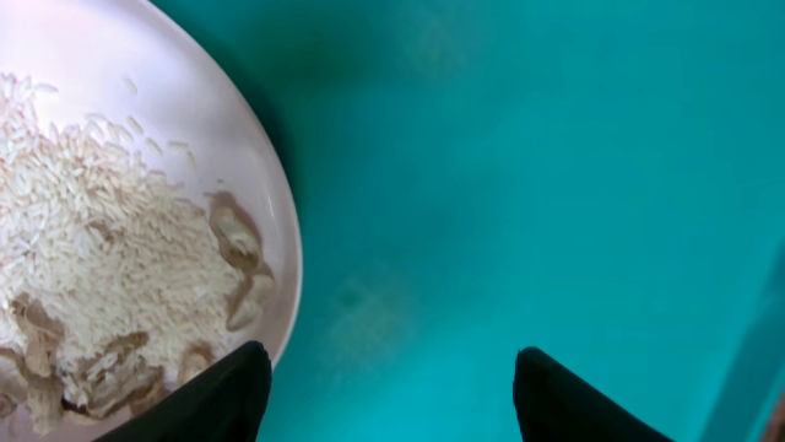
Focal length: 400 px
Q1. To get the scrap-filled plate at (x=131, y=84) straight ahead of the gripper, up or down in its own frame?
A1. Up

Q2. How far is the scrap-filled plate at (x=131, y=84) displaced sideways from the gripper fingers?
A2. 8.4 cm left

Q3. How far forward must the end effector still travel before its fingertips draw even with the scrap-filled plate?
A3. About 6.4 cm

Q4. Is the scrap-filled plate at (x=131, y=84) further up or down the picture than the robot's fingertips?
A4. Up

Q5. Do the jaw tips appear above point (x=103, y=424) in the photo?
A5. Yes

